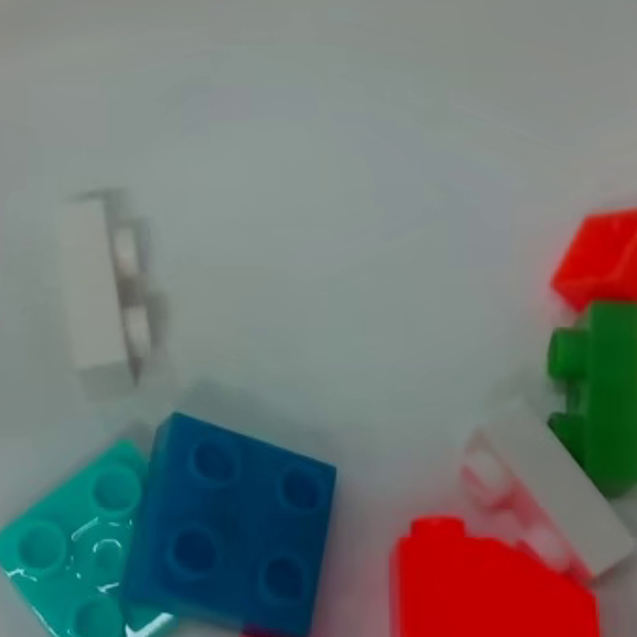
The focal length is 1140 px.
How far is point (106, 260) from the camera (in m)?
0.209
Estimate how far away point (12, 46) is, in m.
0.232
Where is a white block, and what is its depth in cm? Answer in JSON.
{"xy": [519, 468], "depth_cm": 19.3}
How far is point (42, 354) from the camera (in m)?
0.214
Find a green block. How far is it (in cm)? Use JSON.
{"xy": [598, 356], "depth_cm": 19.8}
